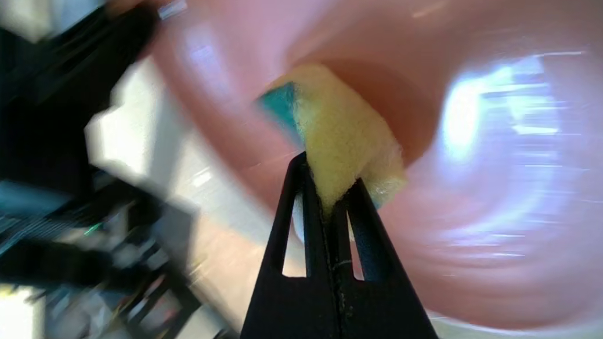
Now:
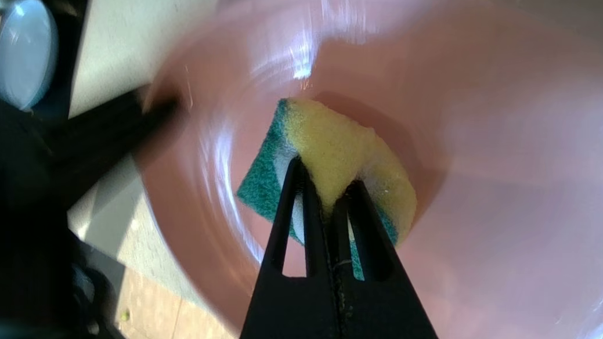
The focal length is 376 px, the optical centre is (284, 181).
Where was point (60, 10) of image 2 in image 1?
out of view
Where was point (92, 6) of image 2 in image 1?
out of view
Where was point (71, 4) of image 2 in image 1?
out of view
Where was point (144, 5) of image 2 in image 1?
out of view
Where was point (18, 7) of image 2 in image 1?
out of view
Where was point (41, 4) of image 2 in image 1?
out of view
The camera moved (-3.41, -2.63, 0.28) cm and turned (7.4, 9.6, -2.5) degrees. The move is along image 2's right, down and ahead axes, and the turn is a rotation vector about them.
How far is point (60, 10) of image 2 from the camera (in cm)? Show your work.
Same point in image 1: out of view, so can't triangulate
Depth: about 65.0 cm
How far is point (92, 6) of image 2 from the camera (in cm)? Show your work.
Same point in image 1: out of view, so can't triangulate
Depth: about 59.6 cm
